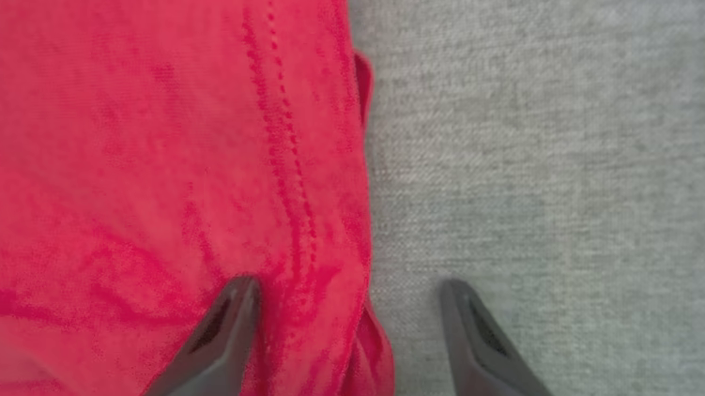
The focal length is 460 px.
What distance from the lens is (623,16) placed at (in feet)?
0.292

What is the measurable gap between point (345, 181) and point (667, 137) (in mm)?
61

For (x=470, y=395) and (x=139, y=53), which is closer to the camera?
(x=470, y=395)

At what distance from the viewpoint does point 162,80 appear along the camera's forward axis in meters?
0.104

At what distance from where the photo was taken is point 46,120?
0.109 metres

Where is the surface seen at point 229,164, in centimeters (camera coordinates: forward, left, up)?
(10.4, 2.8, 0.7)

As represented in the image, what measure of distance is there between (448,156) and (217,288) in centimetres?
6.0

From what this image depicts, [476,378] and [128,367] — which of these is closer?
[476,378]

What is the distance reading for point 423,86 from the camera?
0.095 metres

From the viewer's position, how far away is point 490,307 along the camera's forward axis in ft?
0.313

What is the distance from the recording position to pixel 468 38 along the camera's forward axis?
9.3 centimetres

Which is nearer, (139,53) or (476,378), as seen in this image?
(476,378)

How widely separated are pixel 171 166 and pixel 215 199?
0.044ft

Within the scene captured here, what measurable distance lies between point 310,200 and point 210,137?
0.089 ft

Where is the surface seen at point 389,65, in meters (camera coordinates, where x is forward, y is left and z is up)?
(0.096, -0.007, 0.026)

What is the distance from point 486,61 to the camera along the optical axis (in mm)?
93

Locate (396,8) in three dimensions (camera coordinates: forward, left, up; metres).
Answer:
(0.095, -0.008, 0.037)

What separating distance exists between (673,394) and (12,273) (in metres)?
0.160

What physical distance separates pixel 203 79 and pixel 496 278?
7.5 centimetres

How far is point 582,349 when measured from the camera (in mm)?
93

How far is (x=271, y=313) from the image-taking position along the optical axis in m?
0.101
